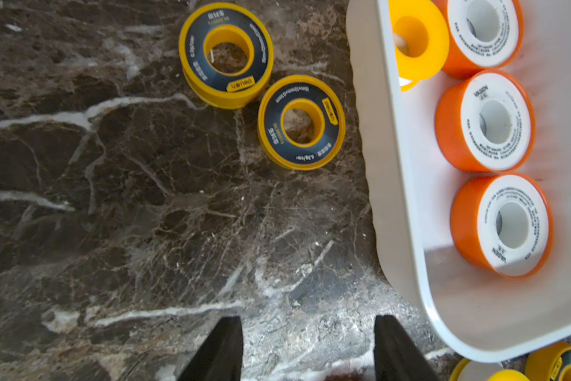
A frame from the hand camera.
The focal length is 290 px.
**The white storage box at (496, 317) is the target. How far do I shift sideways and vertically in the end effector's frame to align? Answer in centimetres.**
11.9 centimetres to the right, then 7.2 centimetres down.

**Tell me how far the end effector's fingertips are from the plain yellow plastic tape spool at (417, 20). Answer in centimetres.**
19.1 centimetres.

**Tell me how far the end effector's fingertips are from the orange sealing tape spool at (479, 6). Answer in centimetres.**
24.2 centimetres.

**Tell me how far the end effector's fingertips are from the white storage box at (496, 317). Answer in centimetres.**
15.0 centimetres.

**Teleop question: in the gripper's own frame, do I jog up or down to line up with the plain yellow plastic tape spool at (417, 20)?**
Up.

